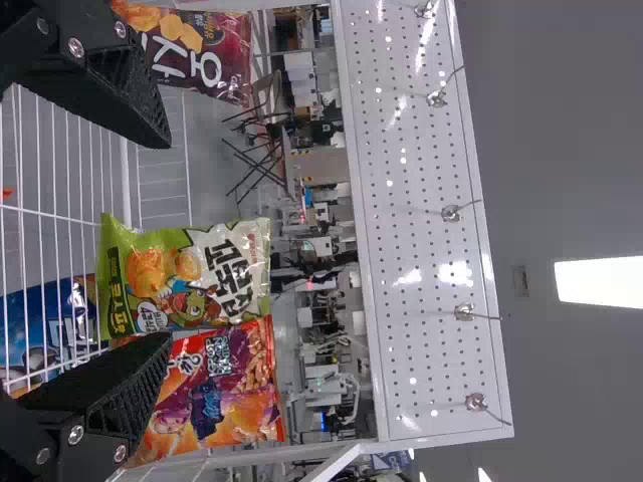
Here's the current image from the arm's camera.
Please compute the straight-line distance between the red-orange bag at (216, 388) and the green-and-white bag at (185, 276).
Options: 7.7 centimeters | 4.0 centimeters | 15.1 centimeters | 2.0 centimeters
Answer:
15.1 centimeters
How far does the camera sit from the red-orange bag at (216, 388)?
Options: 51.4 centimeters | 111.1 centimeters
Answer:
51.4 centimeters
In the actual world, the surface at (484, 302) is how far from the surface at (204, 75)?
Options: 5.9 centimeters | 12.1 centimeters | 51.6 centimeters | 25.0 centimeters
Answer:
51.6 centimeters
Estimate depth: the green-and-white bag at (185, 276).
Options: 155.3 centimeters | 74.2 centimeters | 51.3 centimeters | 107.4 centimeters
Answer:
51.3 centimeters
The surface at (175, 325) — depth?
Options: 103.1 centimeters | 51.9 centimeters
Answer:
51.9 centimeters
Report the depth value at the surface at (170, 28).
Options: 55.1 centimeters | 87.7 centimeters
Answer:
55.1 centimeters
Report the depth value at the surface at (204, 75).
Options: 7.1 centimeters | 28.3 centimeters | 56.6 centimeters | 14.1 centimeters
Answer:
56.6 centimeters
